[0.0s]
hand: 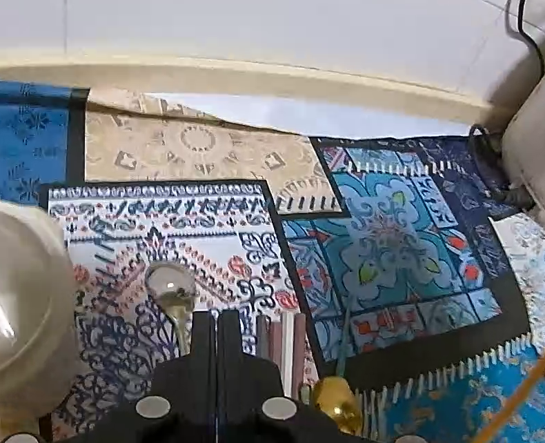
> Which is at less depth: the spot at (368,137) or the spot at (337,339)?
Out of the spot at (368,137) and the spot at (337,339), closest to the camera is the spot at (337,339).
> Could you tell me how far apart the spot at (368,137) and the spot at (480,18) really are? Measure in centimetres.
The distance separating the spot at (368,137) and the spot at (480,18) is roughly 19.7 cm.
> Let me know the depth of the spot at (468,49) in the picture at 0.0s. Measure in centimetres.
The z-distance from the camera to the spot at (468,49) in the picture at 0.0s is 43.1 cm.
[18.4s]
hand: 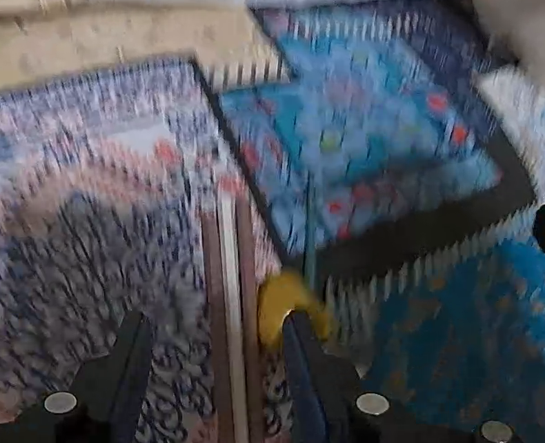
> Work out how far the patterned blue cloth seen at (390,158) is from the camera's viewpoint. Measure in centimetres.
The depth of the patterned blue cloth seen at (390,158) is 27.2 cm.
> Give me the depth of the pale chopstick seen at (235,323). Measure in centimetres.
Relative to the camera, the pale chopstick seen at (235,323) sits at a depth of 19.7 cm.
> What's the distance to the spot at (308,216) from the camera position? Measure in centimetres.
Relative to the camera, the spot at (308,216) sits at a depth of 23.6 cm.
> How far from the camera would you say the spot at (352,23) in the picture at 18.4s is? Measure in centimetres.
From the look of it, the spot at (352,23) in the picture at 18.4s is 34.2 cm from the camera.
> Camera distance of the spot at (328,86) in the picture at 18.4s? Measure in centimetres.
Measured from the camera, the spot at (328,86) in the picture at 18.4s is 28.9 cm away.
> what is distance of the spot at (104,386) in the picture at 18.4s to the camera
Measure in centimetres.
In camera coordinates, the spot at (104,386) in the picture at 18.4s has a depth of 7.6 cm.
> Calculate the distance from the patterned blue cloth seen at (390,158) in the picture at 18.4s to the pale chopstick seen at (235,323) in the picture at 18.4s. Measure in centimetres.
Taking depth into account, the patterned blue cloth seen at (390,158) in the picture at 18.4s and the pale chopstick seen at (235,323) in the picture at 18.4s are 15.1 cm apart.
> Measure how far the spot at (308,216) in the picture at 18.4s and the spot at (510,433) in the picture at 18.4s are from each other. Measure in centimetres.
Going straight from the spot at (308,216) in the picture at 18.4s to the spot at (510,433) in the picture at 18.4s covers 17.8 cm.
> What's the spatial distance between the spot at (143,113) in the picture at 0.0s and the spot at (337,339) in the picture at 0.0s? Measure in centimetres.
Straight-line distance, the spot at (143,113) in the picture at 0.0s to the spot at (337,339) in the picture at 0.0s: 23.5 cm.
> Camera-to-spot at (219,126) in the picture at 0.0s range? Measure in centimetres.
The z-distance from the camera to the spot at (219,126) in the picture at 0.0s is 37.1 cm.
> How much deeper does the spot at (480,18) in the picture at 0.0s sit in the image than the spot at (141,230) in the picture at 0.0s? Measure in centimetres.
How much farther the spot at (480,18) in the picture at 0.0s is than the spot at (141,230) in the picture at 0.0s from the camera: 11.2 cm.
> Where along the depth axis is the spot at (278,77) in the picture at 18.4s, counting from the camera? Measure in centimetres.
The distance from the camera to the spot at (278,77) in the picture at 18.4s is 28.2 cm.
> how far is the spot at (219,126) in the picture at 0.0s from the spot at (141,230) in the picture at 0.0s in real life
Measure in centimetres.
The distance separating the spot at (141,230) in the picture at 0.0s and the spot at (219,126) in the picture at 0.0s is roughly 13.4 cm.
